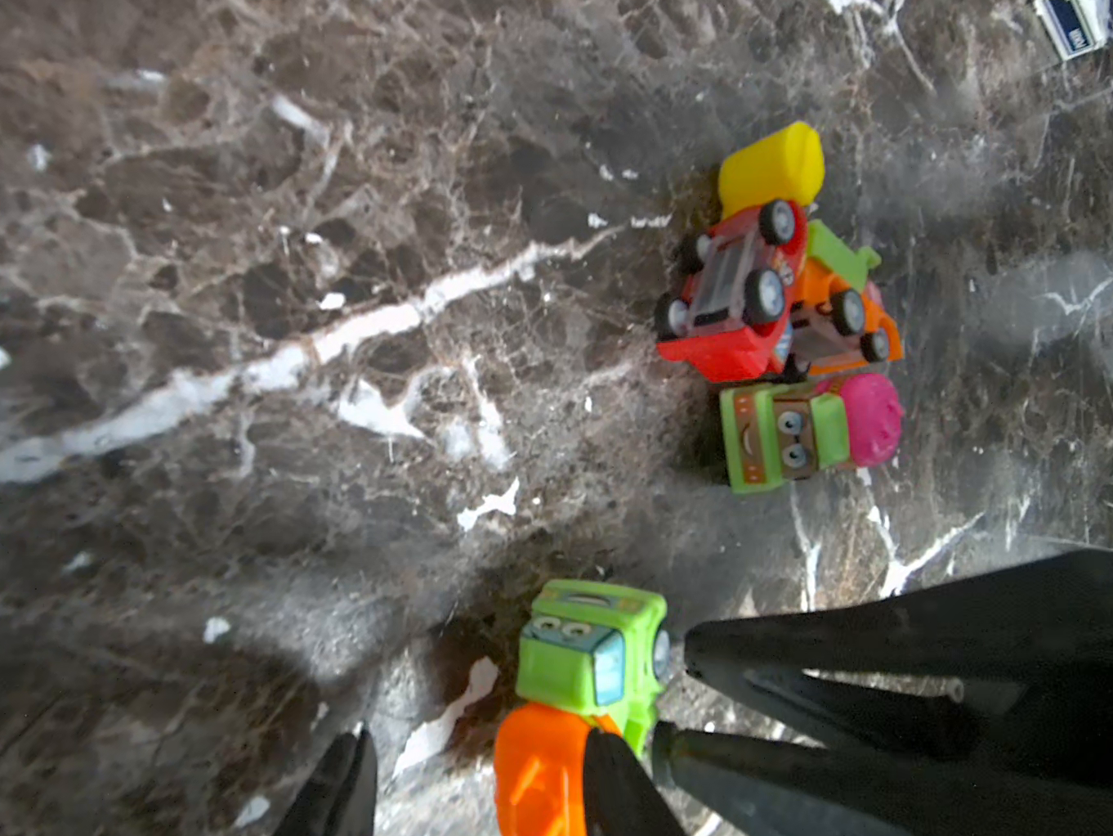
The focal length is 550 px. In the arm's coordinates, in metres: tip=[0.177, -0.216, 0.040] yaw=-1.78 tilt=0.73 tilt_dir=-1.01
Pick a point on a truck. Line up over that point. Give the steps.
Truck: pixel (592, 658)
Spot straight below the gripper: (406, 694)
Error right in the picture ≈ 0.025 m
Error up in the picture ≈ 0.011 m
Picture right, in the arm's axes = (cos(yaw), sin(yaw)) = (cos(-1.78), sin(-1.78)) = (-0.208, -0.978)
Picture up, in the arm's axes = (-sin(yaw), cos(yaw)) = (0.978, -0.208)
Move = error right × picture right + error up × picture up = 0.025 × (-0.208, -0.978) + 0.011 × (0.978, -0.208) = (0.006, -0.027) m
Target = tip + move = (0.177, -0.216) + (0.006, -0.027) = (0.183, -0.243) m
Length of the move = √(0.006² + (-0.027)²) = 0.028 m
Lined up already (within 0.02 m)? 0.028 ≥ 0.02, so no
